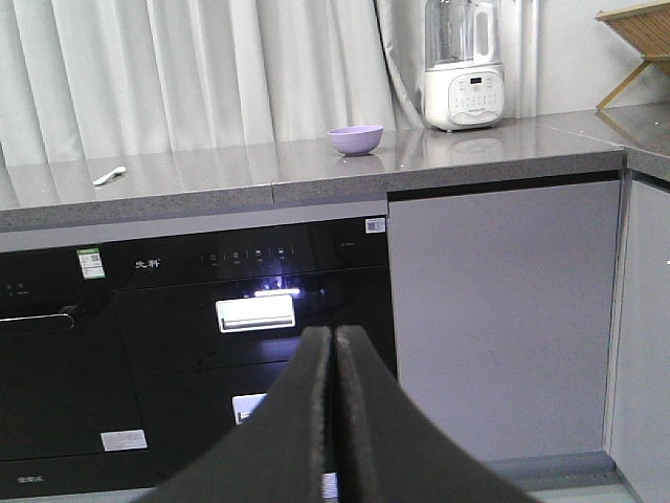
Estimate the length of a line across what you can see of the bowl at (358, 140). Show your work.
Actual size ≈ 11.3 cm
Edge pixels: (331, 140), (379, 140)
Size in pixels = 379 - 331 = 48 px
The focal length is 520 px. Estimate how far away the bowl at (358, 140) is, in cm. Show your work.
Depth = focal length × actual size / size in pixels = 520 × 11.3 / 48 = 122.4 cm
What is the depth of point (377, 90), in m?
1.609
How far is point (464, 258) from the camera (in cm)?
109.8
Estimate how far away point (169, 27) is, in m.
1.553
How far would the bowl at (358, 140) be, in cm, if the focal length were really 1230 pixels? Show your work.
Depth = focal length × actual size / size in pixels = 1230 × 11.3 / 48 = 289.6 cm
